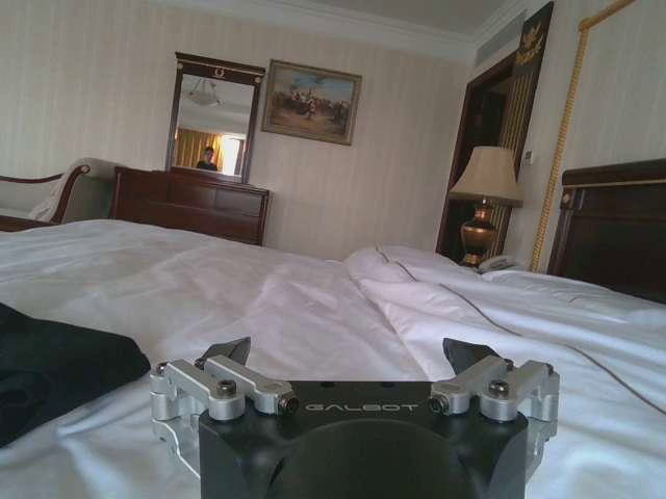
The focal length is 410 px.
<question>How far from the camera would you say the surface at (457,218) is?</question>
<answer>Around 364.0cm.</answer>
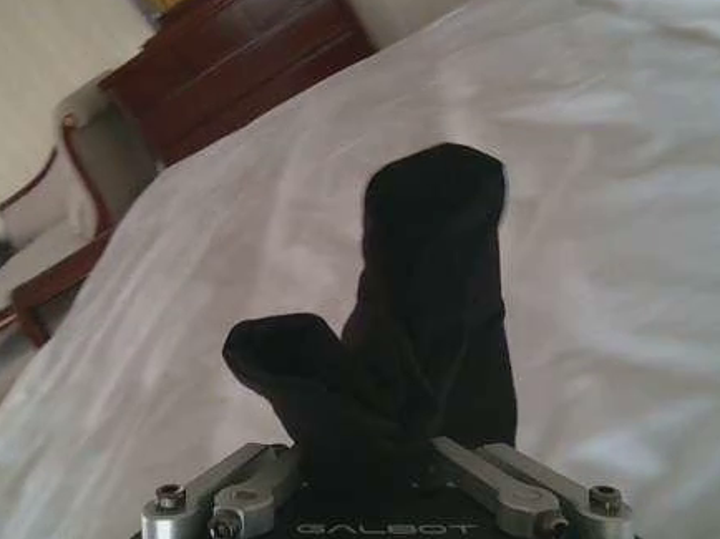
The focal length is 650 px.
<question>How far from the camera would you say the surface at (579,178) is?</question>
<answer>Around 55.1cm.</answer>
